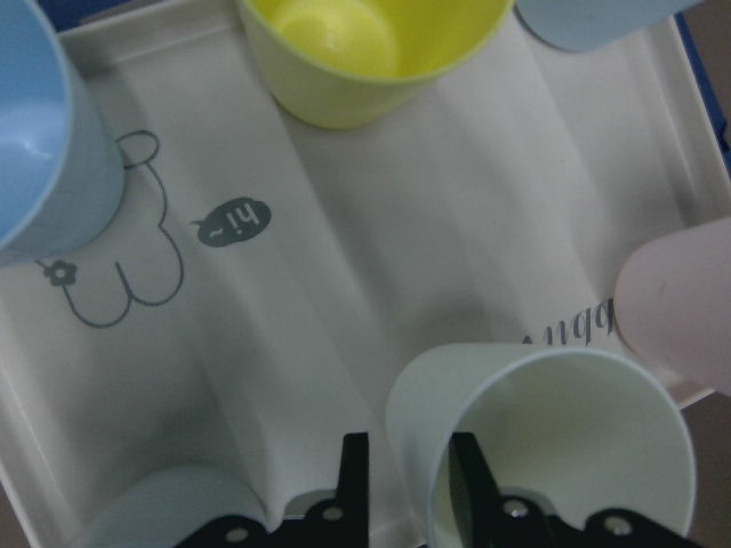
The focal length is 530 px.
Operator: how far is the spot at pixel (x=570, y=153) from the spot at pixel (x=454, y=178) in real life
I need it in inches. A rough figure will do. Digits only.
Robot: 2
Operator: Depth reading at the spot at pixel (x=249, y=389)? I need it in inches. A rough figure will do. Digits only.
Robot: 8
Operator: Estimate, in the real 3D scene, the distance from the spot at pixel (x=616, y=304) to the spot at pixel (x=249, y=389). I need it in inches. A rough figure will do. Digits only.
Robot: 6
Operator: Calculate the distance from the spot at pixel (x=176, y=458) to the spot at pixel (x=255, y=131). I need it in inches. A rough figure will do. Digits only.
Robot: 5
Operator: How far into the scene is the spot at pixel (x=66, y=267), counting from the camera? I need it in inches. A rough figure will do. Digits only.
Robot: 8
Operator: what is distance of the spot at pixel (x=176, y=458) to the camera
I need it in inches. A rough figure will do. Digits only.
Robot: 8
Operator: Has the spot at pixel (x=255, y=131) got more than 5 inches of space between it and the camera?
Robot: Yes
Operator: Could you estimate how far the spot at pixel (x=454, y=178) is from the camera? I need it in inches. A rough figure will do. Digits only.
Robot: 9
